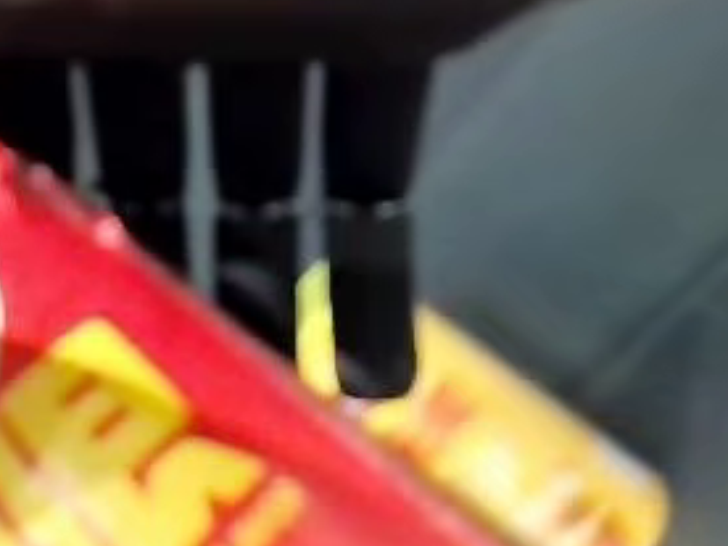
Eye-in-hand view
Question: Is the gap between the camera and point (6, 6) smaller than 2 inches?
Answer: no

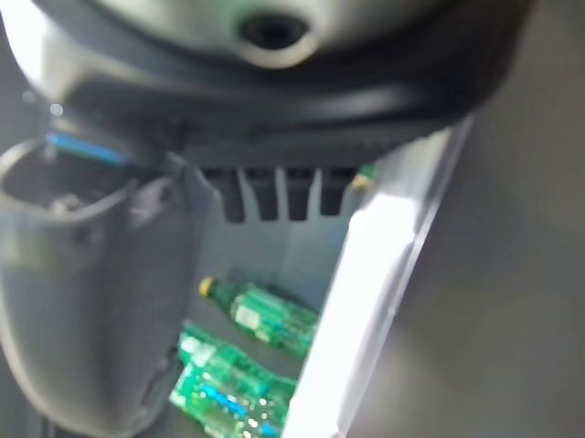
Question: Is the gap between the camera and point (308, 391) smaller than 3 inches?
Answer: no

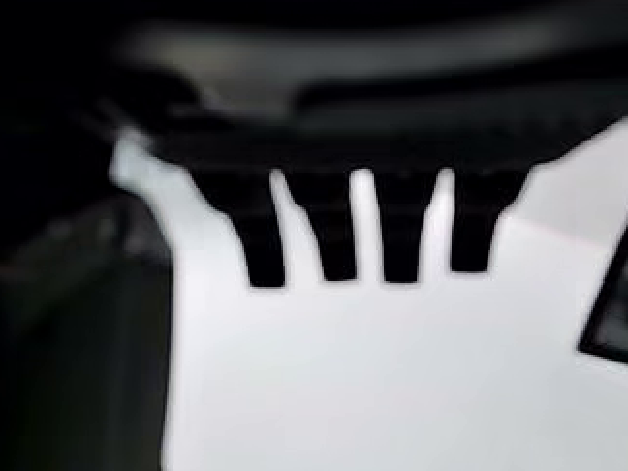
Question: Is the gap between the camera and point (570, 20) smaller than 1 inch?
Answer: no

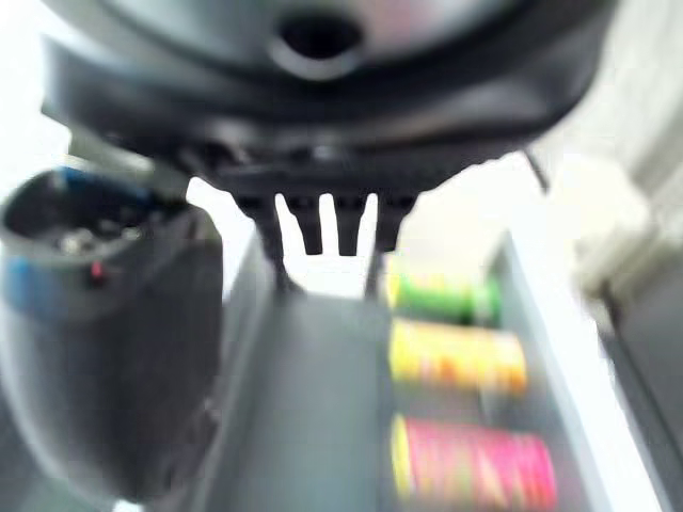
Question: Is the gap between the camera and point (172, 278) smaller than 1.2 inches?
Answer: no

